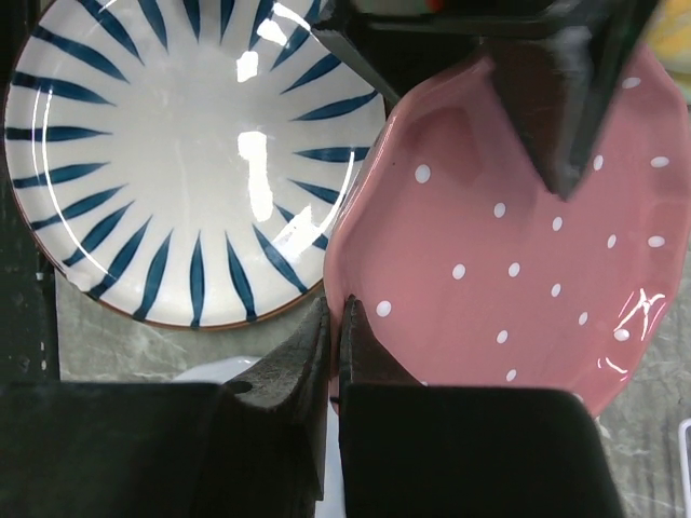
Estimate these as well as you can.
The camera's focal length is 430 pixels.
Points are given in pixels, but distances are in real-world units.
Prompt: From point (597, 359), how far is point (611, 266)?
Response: 4.7 cm

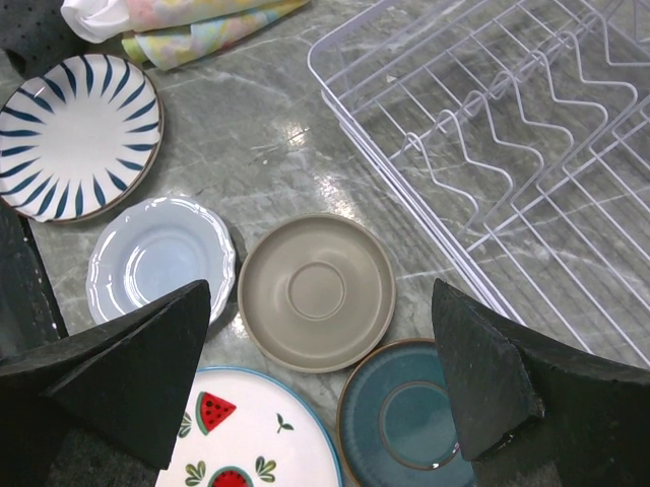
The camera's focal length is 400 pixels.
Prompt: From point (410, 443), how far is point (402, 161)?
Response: 25.6 cm

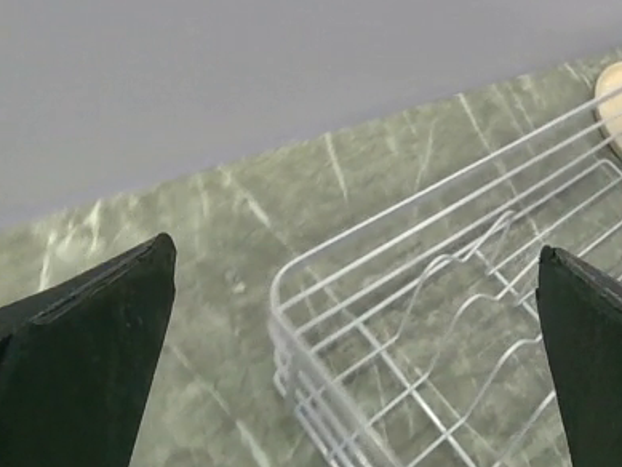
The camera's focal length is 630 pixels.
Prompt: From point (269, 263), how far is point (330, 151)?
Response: 11.5 cm

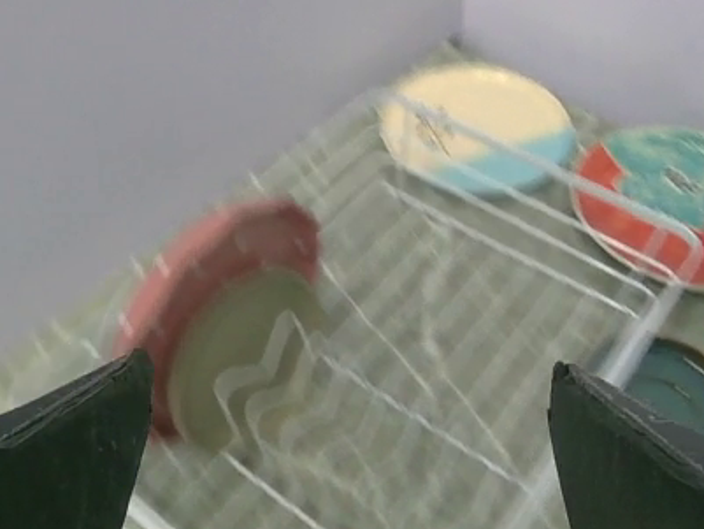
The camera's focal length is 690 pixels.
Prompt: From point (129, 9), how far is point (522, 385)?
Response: 42.4 cm

